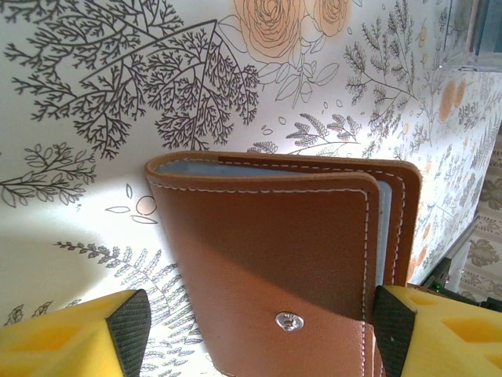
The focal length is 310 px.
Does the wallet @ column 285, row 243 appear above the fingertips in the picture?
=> yes
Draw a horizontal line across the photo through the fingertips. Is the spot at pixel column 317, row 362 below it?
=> yes
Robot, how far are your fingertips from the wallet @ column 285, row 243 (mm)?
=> 22
